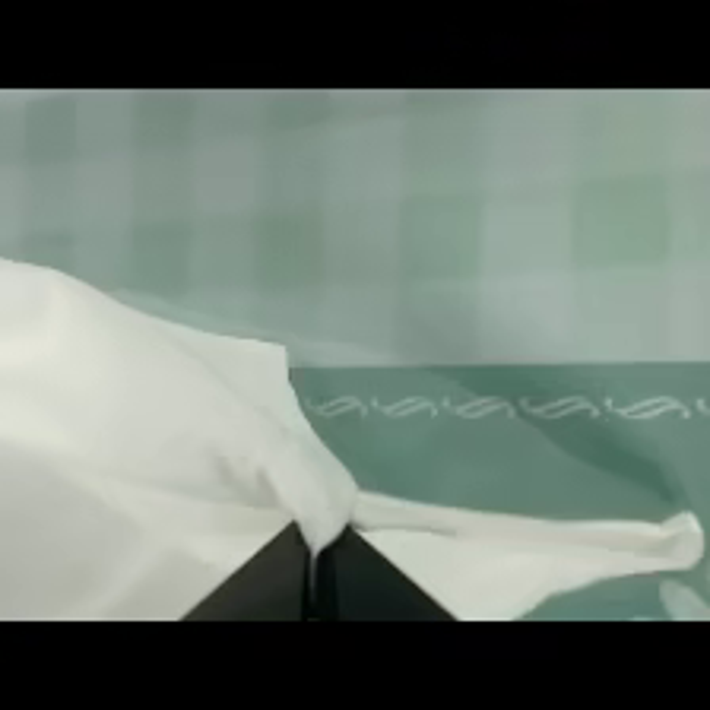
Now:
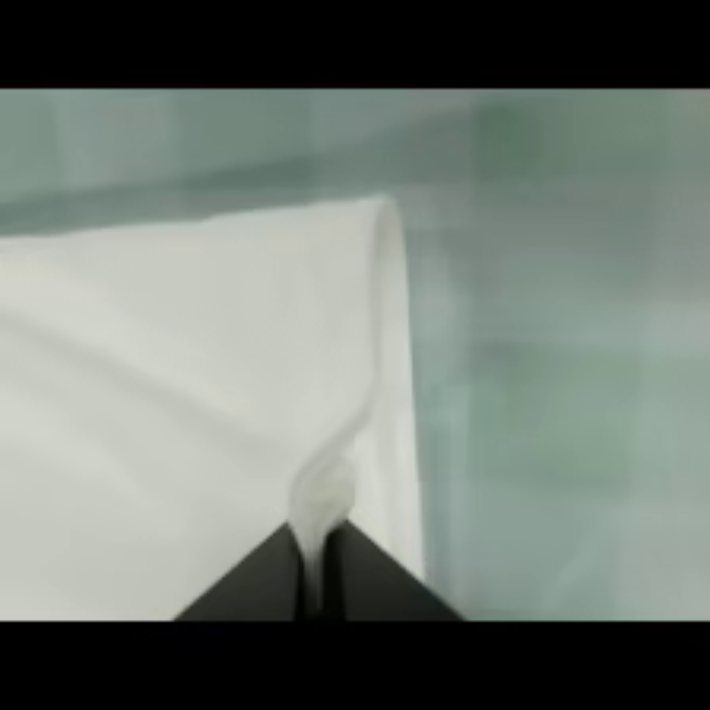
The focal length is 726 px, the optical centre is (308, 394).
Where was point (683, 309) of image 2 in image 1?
out of view
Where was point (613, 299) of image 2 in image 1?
out of view
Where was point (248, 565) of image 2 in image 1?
on the gripper
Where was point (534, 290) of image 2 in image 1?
out of view
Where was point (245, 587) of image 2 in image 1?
on the gripper
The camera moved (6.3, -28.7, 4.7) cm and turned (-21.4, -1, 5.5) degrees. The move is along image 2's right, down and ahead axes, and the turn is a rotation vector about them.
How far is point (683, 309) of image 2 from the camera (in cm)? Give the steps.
In image 1: out of view, so can't triangulate
Depth by eye ≈ 17.2 cm
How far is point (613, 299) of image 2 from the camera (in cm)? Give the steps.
In image 1: out of view, so can't triangulate
Depth by eye ≈ 17.6 cm
